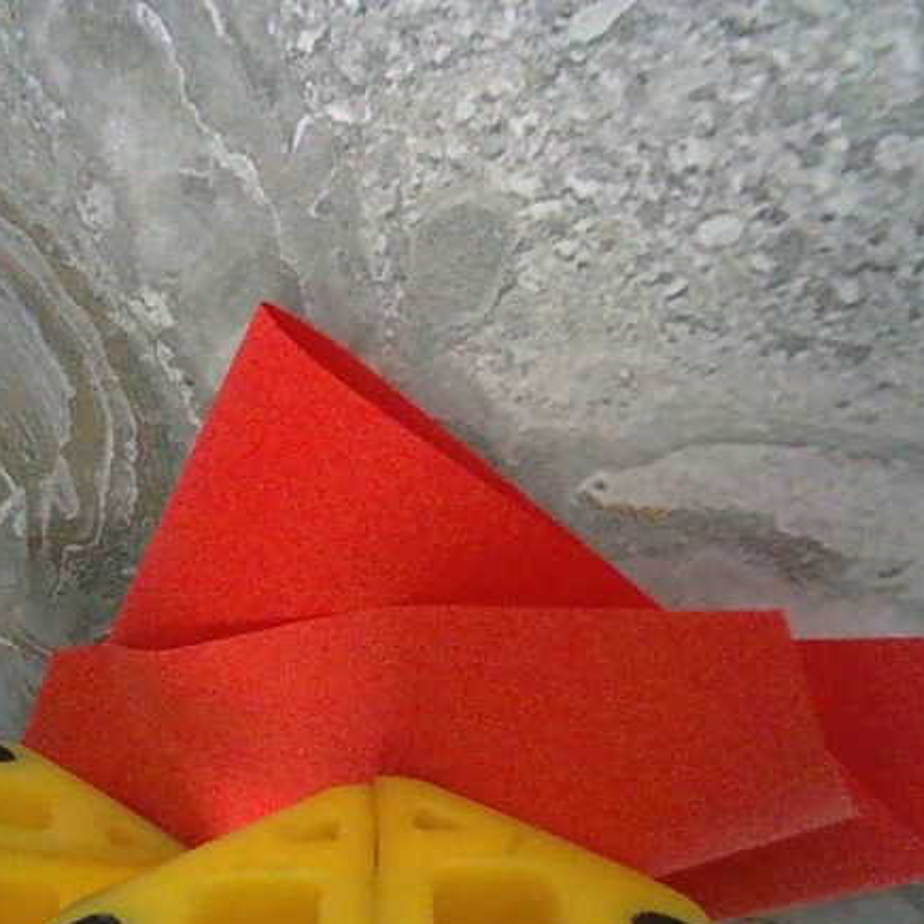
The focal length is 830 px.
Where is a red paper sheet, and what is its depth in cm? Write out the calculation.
Pixel: (326, 504)
Edges: (158, 534), (836, 894)
Span in the image = sqrt((836 - 158)^2 + (894 - 534)^2) = 768 px
Actual span: about 7.7 cm
Depth = focal length * actual span / span in the image = 830 * 7.7 / 768 = 8.3 cm
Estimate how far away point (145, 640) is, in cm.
10.6
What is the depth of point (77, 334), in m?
0.11
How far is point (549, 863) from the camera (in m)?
0.07
